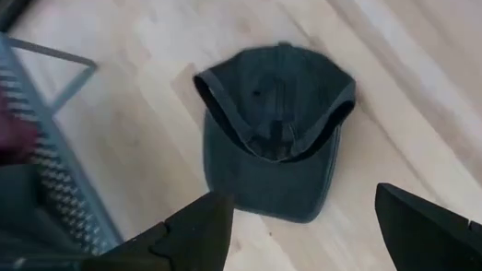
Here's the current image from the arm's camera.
fingertips to the fabric at (7, 135) under 200 mm?
no
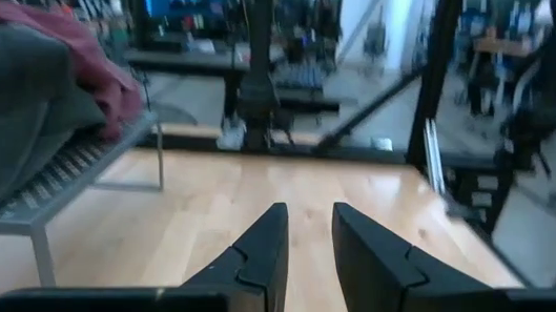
fingertips to the grey cloth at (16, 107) under 500 mm?
yes
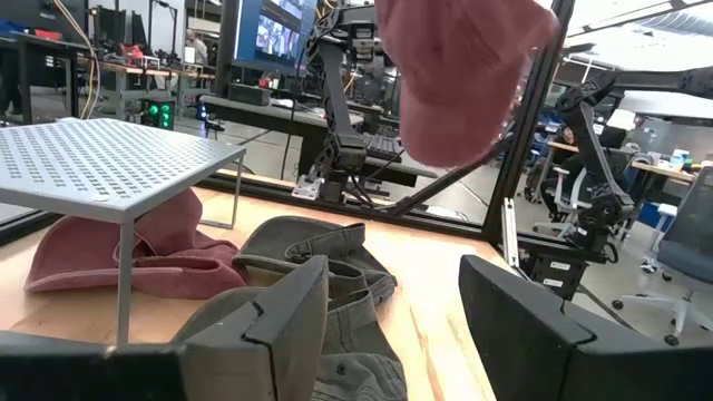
fingertips to the fabric at (182, 261) under 600 mm?
yes
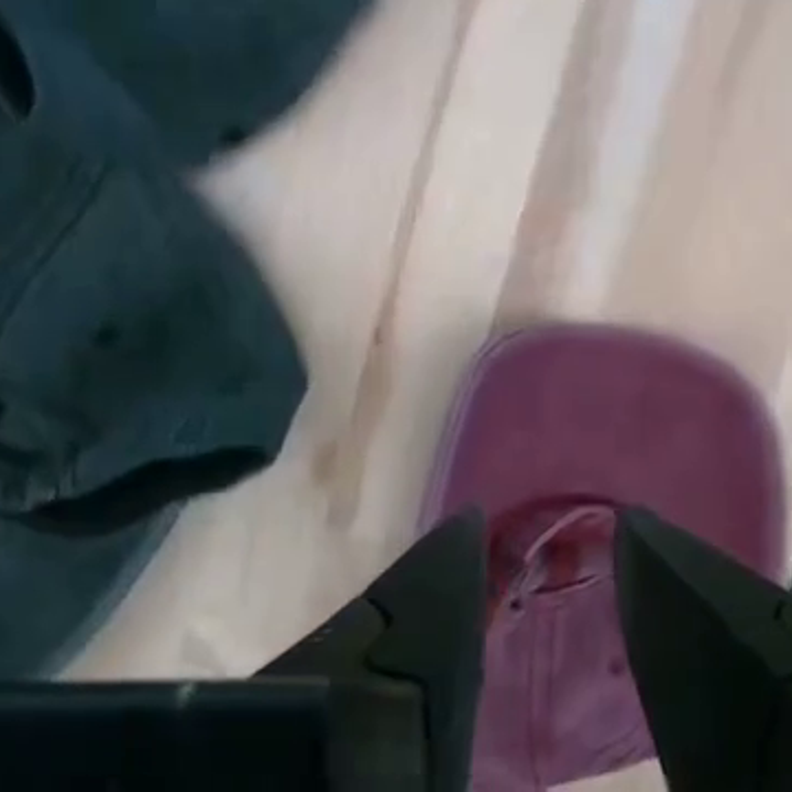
fingertips to the maroon hat under 500 mm?
yes
